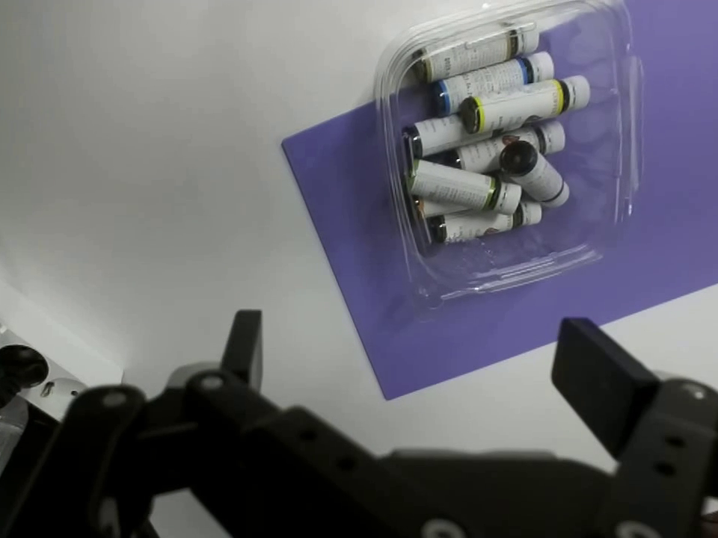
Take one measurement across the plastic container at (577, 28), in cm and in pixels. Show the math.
Actual size ≈ 19.0 cm
Edge pixels: (388, 173), (639, 110)
Size in the image = √((639 - 388)² + (173 - 110)²) = 259 px
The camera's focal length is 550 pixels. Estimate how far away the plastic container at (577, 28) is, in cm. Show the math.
Distance from the camera = focal length × actual size / size in the image = 550 × 19.0 / 259 = 40.3 cm
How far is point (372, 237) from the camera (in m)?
0.43
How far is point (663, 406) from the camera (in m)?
0.11
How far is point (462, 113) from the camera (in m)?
0.36
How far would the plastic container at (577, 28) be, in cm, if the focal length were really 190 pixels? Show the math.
Distance from the camera = focal length × actual size / size in the image = 190 × 19.0 / 259 = 13.9 cm
